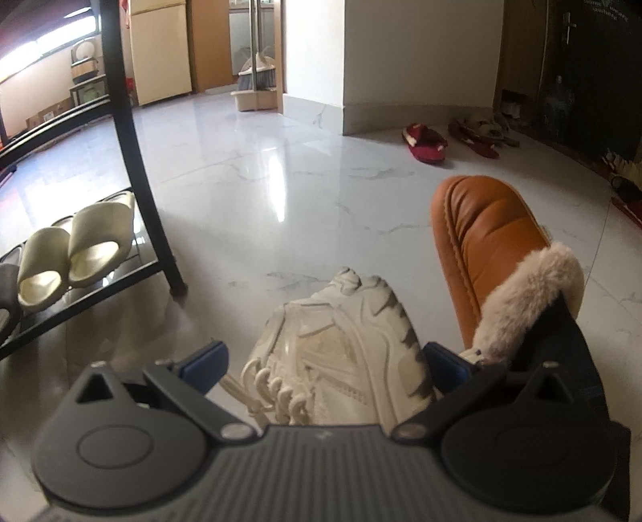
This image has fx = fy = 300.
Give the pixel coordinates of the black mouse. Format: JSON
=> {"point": null}
Find the floor. Give the pixel, then the depth in cm. Format: JSON
=> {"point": [261, 201], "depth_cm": 54.2}
